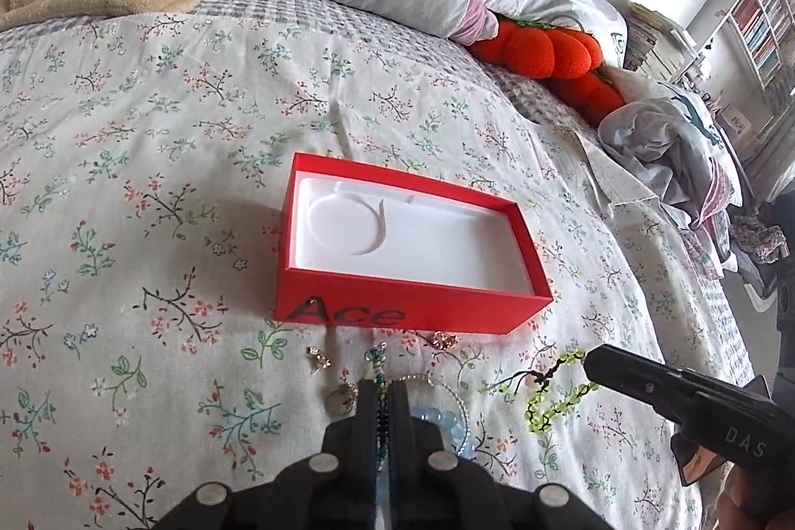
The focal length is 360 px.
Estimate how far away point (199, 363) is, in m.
0.180
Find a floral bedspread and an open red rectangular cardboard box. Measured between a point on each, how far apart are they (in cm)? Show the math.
Floral bedspread: pixel (104, 197), depth ≈ 19.5 cm
Open red rectangular cardboard box: pixel (414, 308), depth ≈ 21.5 cm
Gap across the image ≈ 23.3 cm
Depth gap = 21.5 - 19.5 = 2.0 cm
Distance = √(gap across the image² + depth gap²) = √(23.3² + 2.0²) = 23.4 cm
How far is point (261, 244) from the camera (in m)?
0.234
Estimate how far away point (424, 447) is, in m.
0.084
